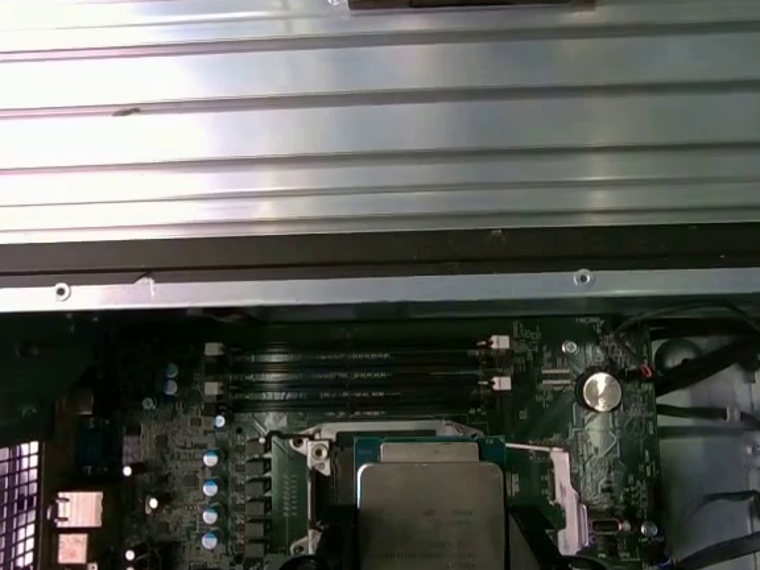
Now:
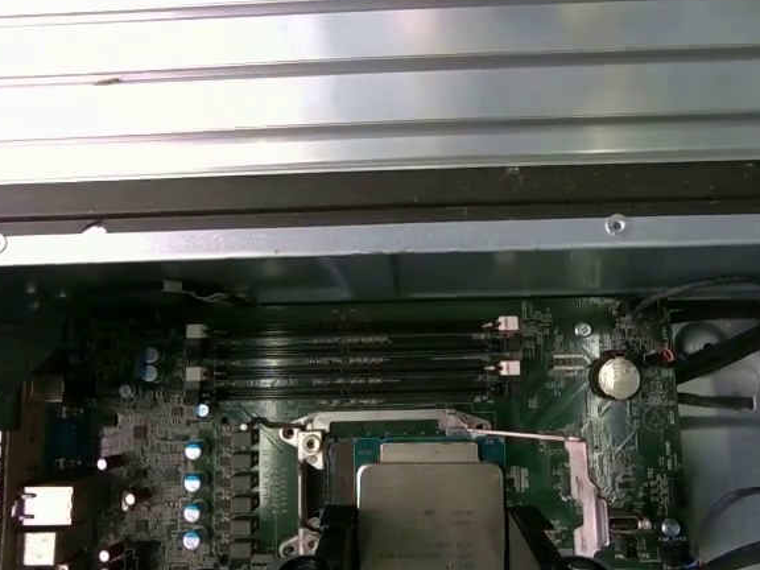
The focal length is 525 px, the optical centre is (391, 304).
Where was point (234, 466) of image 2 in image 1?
[248, 472]
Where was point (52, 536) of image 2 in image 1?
[83, 537]
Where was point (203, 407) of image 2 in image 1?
[220, 418]
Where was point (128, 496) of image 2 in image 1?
[151, 500]
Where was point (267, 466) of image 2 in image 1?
[278, 472]
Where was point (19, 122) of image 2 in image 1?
[45, 150]
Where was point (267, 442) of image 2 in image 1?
[278, 450]
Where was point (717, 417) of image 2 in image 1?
[693, 427]
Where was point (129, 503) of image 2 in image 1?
[153, 506]
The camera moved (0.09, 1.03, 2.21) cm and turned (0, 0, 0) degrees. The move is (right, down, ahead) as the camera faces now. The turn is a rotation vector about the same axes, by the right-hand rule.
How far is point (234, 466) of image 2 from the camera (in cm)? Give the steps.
Same point in image 1: (248, 472)
Lens distortion: small
With the camera's turn undone = (248, 472) rotated by (0, 0, 0) degrees = (248, 472)
Parallax in x = 248 - 234 = 14 px
Pixels from centre = 248 - 391 = -143 px
Depth = (focal length * move right - pixels from centre * move ahead) / parallax = (525 * 0.09 - (-143) * 2.21) / 14 = (47.25 - (-316.03)) / 14 = 363.28 / 14 = 25.9 cm
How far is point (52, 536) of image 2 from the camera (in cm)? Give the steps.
Same point in image 1: (83, 537)
Lens distortion: small
With the camera's turn undone = (83, 537) rotated by (0, 0, 0) degrees = (83, 537)
Parallax in x = 83 - 52 = 31 px
Pixels from centre = 83 - 391 = -308 px
Depth = (focal length * move right - pixels from centre * move ahead) / parallax = (525 * 0.09 - (-308) * 2.21) / 31 = (47.25 - (-680.68)) / 31 = 727.93 / 31 = 23.5 cm
